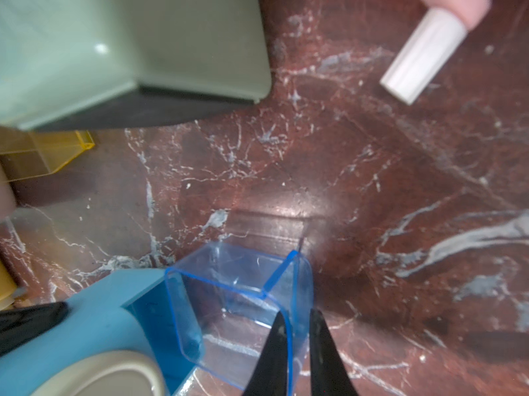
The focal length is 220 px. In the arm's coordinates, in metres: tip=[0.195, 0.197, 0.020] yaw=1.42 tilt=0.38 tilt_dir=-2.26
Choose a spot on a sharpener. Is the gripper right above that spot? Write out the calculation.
Sharpener: pixel (115, 309)
Spot straight below the gripper: (298, 322)
Error right in the picture ≈ -0.075 m
Error up in the picture ≈ 0.004 m
Picture right, in the arm's axes = (cos(yaw), sin(yaw)) = (cos(1.42), sin(1.42)) = (0.150, 0.989)
Picture up, in the arm's axes = (-sin(yaw), cos(yaw)) = (-0.989, 0.150)
Move = error right × picture right + error up × picture up = -0.075 × (0.150, 0.989) + 0.004 × (-0.989, 0.150) = (-0.015, -0.074) m
Goal = tip + move = (0.195, 0.197) + (-0.015, -0.074) = (0.180, 0.123) m
Length of the move = √((-0.015)² + (-0.074)²) = 0.076 m
Lined up (within 0.02 m)? 0.076 ≥ 0.02, so no
